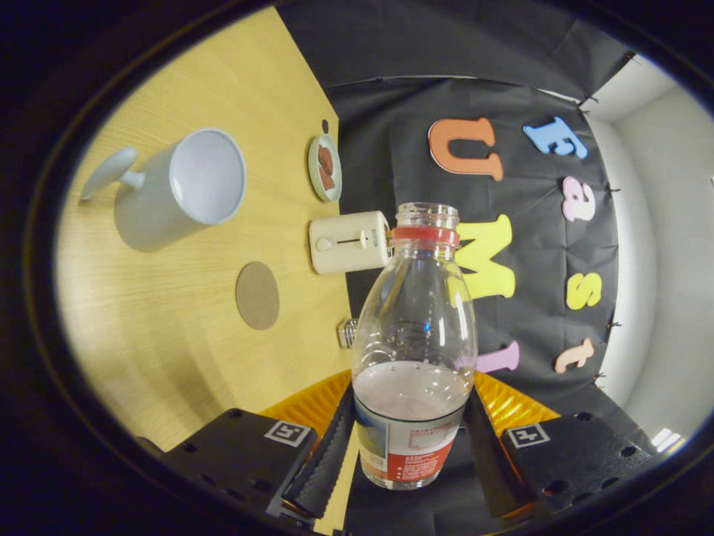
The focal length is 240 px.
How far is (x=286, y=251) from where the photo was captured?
0.404 metres

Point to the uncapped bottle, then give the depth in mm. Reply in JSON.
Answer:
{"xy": [415, 350], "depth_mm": 90}

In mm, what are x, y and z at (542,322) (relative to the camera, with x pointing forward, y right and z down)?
(818, 801, 278)

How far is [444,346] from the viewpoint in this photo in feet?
0.291

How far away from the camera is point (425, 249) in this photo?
99 mm

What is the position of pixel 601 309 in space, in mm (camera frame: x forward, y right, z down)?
(774, 1254, 244)

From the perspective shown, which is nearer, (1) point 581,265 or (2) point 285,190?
(2) point 285,190

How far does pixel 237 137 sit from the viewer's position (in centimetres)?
26.1

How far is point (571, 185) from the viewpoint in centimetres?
72.4

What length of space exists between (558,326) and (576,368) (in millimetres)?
416

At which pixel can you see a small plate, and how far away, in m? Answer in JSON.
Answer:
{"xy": [324, 167], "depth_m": 0.558}

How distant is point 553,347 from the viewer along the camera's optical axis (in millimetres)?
821

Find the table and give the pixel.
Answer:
[173, 335]

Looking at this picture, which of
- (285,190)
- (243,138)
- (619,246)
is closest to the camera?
(243,138)

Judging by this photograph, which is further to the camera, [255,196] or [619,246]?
[619,246]

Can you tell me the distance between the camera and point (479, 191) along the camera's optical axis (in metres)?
0.777

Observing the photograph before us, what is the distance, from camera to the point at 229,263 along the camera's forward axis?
0.263 m

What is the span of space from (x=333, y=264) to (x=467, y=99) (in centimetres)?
96.2

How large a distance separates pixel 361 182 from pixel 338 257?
0.471 meters

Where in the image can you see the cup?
(177, 190)

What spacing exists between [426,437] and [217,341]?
0.742 feet
